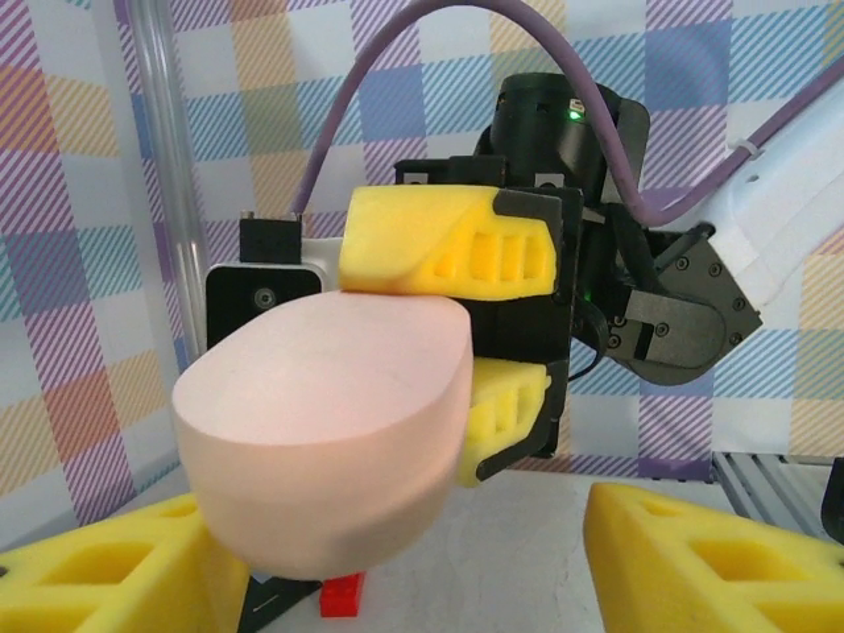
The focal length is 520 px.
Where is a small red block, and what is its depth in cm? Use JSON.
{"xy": [344, 596], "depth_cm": 44.2}
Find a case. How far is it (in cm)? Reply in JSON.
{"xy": [323, 442], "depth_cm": 5.9}
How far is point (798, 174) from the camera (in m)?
0.245
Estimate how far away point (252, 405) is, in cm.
6.6
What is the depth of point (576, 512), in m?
0.567
